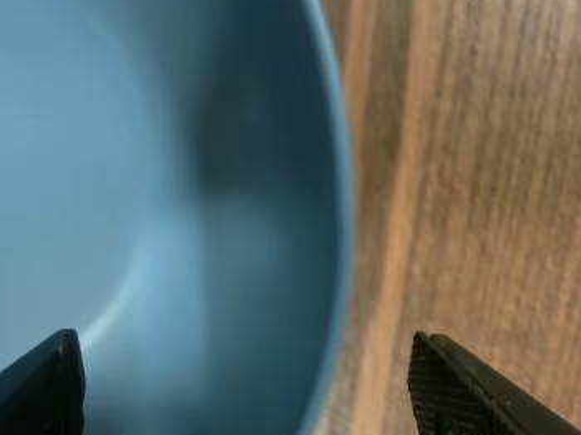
- To aim straight at the blue bowl at 42,158, how far up or down in the tool frame should the gripper travel?
- 1.6 cm up
- Is the blue bowl at 42,158 located at the right of the gripper, in this picture? Write 1 for yes and 0 for no.
- 0
